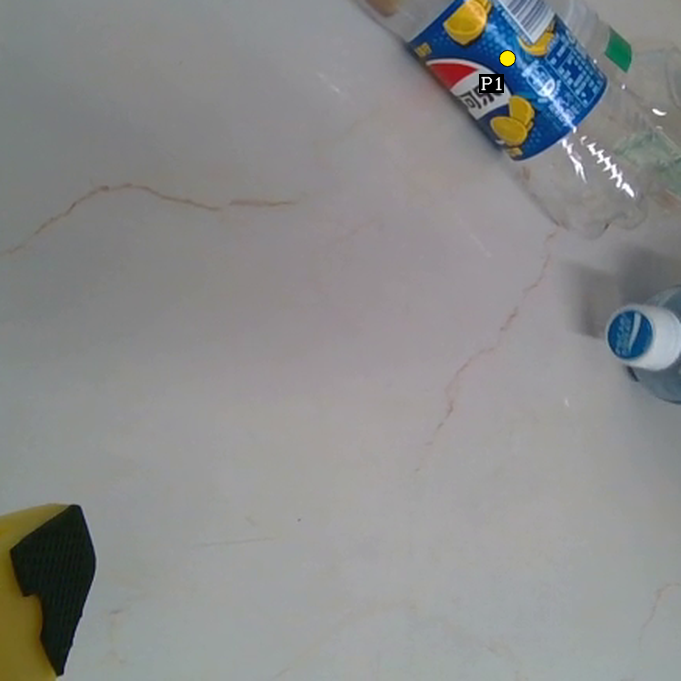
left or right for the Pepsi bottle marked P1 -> right
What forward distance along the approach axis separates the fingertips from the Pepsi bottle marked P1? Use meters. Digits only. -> 0.215
